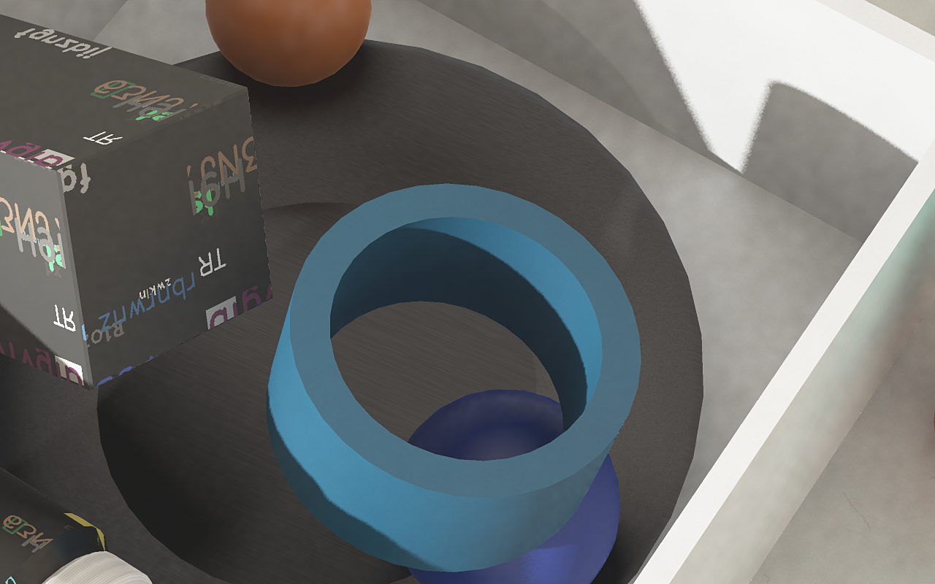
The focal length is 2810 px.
Can you tell how far the surface at (887,91) is from the camera?
[1] 126cm
[2] 85cm
2
Estimate how far the surface at (887,91) lies from the surface at (172,501) in the physical scene.
[1] 18cm
[2] 26cm
[3] 12cm
2
Of the surface at (529,385) and the surface at (400,463), which has the smaller depth?
[1] the surface at (400,463)
[2] the surface at (529,385)
1
How much distance separates the camera from the surface at (395,409)?
[1] 90cm
[2] 59cm
1
